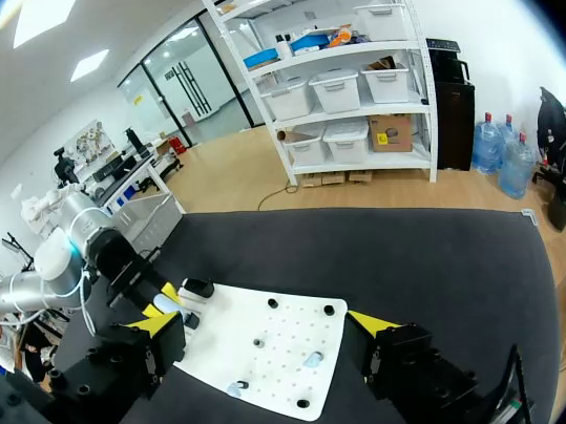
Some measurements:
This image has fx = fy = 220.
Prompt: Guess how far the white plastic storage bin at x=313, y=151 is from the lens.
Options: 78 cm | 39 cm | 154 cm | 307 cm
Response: 154 cm

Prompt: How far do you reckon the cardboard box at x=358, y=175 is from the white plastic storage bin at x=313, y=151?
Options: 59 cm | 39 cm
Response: 39 cm

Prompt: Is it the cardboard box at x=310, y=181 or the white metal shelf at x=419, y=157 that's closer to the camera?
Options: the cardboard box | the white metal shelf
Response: the white metal shelf

